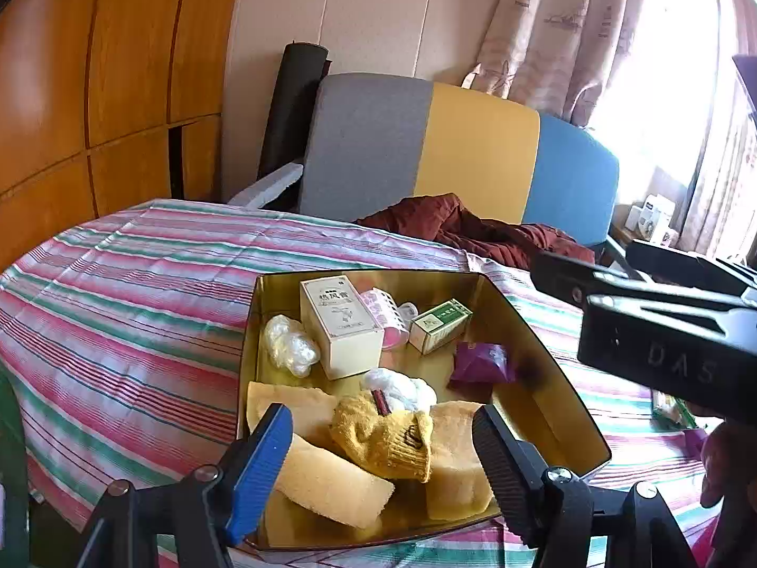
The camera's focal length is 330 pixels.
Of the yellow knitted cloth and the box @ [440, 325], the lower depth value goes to the yellow knitted cloth.
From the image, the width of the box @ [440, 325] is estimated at 0.040 meters.
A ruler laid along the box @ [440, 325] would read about 0.076 meters.
